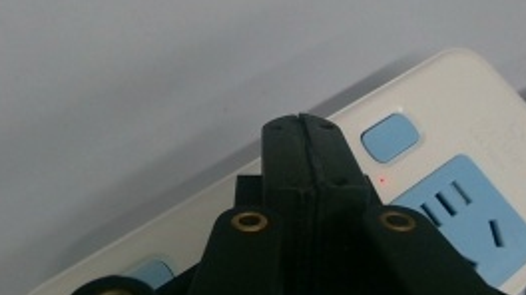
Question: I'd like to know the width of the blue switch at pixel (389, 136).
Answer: 1.1 cm

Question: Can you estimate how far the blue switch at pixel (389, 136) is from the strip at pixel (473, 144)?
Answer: 2.7 cm

